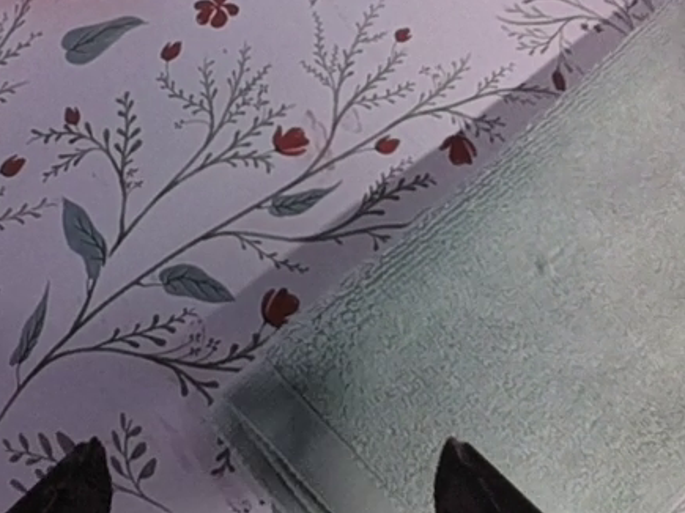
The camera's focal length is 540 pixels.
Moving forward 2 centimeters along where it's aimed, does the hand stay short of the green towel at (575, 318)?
Yep
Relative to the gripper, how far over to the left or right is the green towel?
8.7 centimeters right
